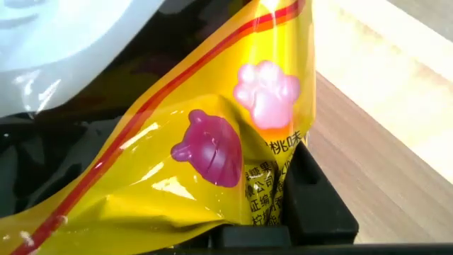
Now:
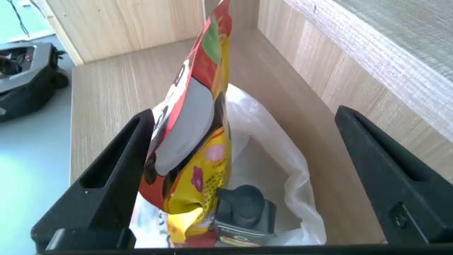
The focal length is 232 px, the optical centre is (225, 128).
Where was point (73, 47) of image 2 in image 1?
out of view
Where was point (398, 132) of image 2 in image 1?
out of view
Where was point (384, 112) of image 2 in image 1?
out of view
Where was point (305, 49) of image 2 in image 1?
out of view
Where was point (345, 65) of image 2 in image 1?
out of view
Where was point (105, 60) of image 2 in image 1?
out of view
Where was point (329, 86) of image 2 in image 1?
out of view
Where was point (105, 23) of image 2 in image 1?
out of view
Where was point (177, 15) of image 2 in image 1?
out of view
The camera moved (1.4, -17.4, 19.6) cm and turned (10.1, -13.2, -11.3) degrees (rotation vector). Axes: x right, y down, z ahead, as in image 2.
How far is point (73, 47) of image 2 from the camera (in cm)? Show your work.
In image 1: out of view, so can't triangulate
Depth ≈ 53.0 cm
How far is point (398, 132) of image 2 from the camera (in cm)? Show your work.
In image 1: out of view, so can't triangulate
Depth ≈ 32.0 cm
